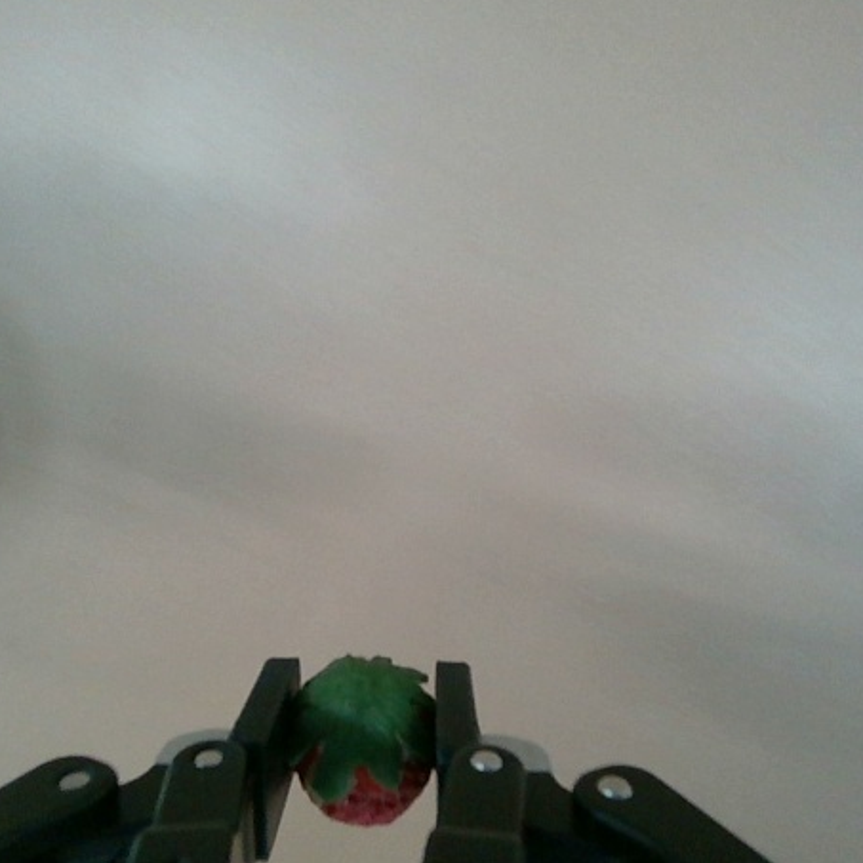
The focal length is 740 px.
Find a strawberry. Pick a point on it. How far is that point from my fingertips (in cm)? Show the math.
Where the fingertips would meet: pixel (365, 731), depth ~ 16.4 cm
Strawberry: pixel (361, 736), depth ~ 13.1 cm
Forward = object depth - fingertip depth = 13.1 - 16.4 = -3.3 cm
Right of the fingertips ~ 0.1 cm
Down from the fingertips ~ -1.2 cm
Straight-line distance = sqrt(forward**2 + right**2 + down**2) = sqrt((-3.3)**2 + 0.1**2 + (-1.2)**2) = 3.5 cm
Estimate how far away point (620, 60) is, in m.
0.278
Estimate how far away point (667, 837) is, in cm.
9.8
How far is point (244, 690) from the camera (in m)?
0.354
